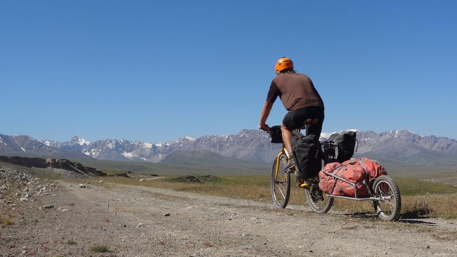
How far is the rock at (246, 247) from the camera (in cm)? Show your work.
Opposite edges: (239, 247), (252, 246)
True size: about 17.9 cm
Apparent size = sqrt((252 - 239)^2 + (247 - 246)^2) = 13 px
Focal length: about 360 px
Distance from the camera = focal length * true size / apparent size = 360 * 17.9 / 13 = 495.7 cm
